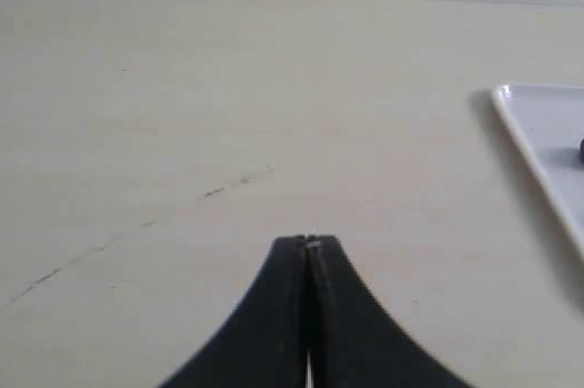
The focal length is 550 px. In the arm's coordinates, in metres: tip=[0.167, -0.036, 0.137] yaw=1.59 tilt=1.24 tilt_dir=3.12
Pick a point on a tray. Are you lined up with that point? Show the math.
Tray: at (549, 126)
Spot straight below the gripper: below the picture
Offset right in the picture ≈ 0.237 m
Offset up in the picture ≈ 0.301 m
Picture right, in the arm's axes = (cos(yaw), sin(yaw)) = (cos(1.59), sin(1.59)) = (-0.019, 1.000)
Picture up, in the arm's axes = (-sin(yaw), cos(yaw)) = (-1.000, -0.019)
Move = offset right × picture right + offset up × picture up = 0.237 × (-0.019, 1.000) + 0.301 × (-1.000, -0.019) = (-0.306, 0.231) m
Target = tip + move = (0.167, -0.036) + (-0.306, 0.231) = (-0.139, 0.195) m
Length of the move = √((-0.306)² + 0.231²) = 0.383 m
Lined up (within 0.02 m)? 0.383 ≥ 0.02, so no
